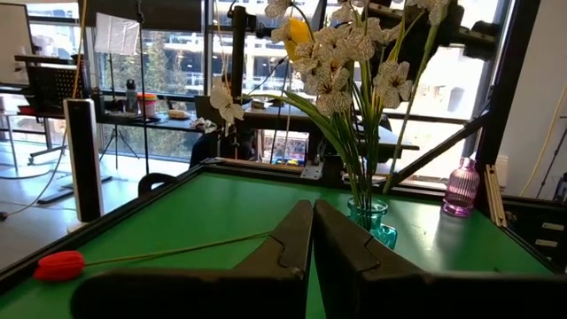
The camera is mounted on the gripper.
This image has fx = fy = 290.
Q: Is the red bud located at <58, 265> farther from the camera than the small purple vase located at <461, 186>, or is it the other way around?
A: The small purple vase.
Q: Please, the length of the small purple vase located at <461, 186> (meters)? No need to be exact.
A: 0.14 m.
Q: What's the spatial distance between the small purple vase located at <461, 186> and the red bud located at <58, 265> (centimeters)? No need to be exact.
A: 73 cm.
